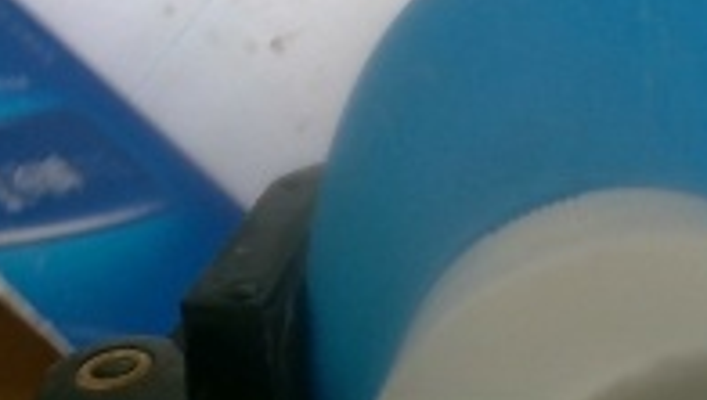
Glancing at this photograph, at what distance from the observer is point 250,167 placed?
1.309ft

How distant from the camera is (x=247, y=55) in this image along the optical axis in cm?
38.7

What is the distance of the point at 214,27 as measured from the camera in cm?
38.6

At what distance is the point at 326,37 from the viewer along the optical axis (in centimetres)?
37.9

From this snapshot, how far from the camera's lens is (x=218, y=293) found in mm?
79

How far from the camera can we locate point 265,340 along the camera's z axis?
0.254ft

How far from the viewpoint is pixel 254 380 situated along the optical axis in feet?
0.257

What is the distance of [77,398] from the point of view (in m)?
0.072

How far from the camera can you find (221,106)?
0.395 meters
